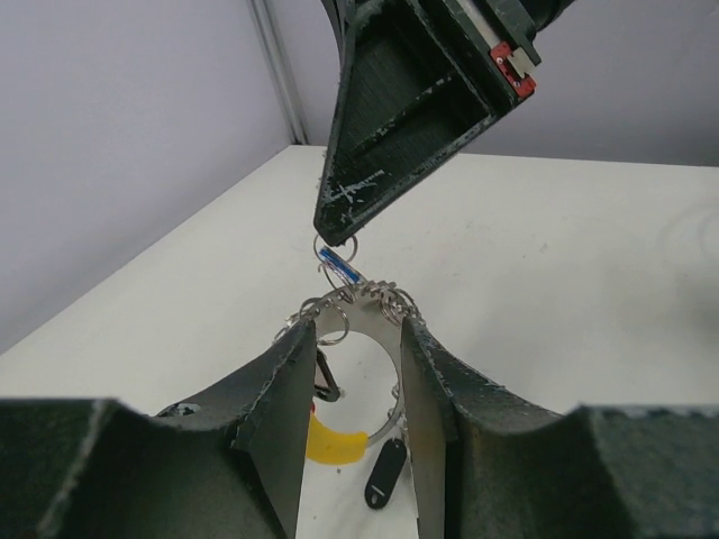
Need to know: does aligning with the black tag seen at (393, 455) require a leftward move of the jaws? no
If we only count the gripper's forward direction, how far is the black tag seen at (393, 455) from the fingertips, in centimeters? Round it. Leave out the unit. 2
